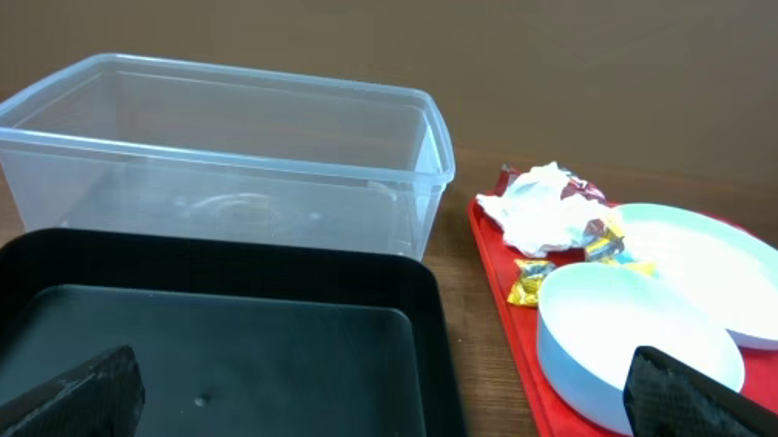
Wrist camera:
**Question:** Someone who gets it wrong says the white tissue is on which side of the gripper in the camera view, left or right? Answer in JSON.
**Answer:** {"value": "left"}

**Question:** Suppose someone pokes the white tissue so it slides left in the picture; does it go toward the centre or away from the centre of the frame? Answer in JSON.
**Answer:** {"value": "toward the centre"}

